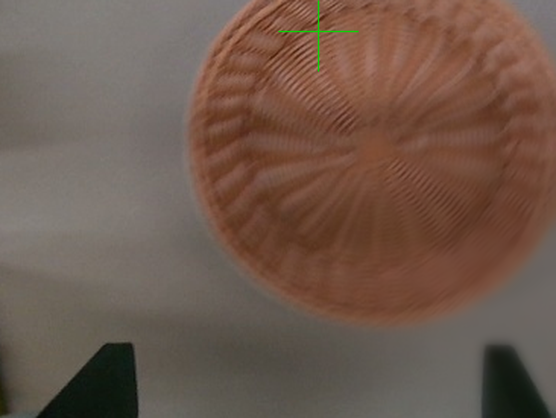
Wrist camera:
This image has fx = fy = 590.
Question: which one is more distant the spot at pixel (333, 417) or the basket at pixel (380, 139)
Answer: spot at pixel (333, 417)

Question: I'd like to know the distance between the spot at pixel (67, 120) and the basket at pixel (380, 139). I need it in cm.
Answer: 27.9

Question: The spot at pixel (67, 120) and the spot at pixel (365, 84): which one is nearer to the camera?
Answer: spot at pixel (365, 84)

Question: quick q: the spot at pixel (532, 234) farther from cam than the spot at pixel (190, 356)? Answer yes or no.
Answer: no

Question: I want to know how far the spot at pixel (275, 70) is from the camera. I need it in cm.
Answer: 47.9

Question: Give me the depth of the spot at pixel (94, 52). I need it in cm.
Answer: 52.1

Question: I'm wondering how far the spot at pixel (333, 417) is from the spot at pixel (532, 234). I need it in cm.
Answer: 28.2

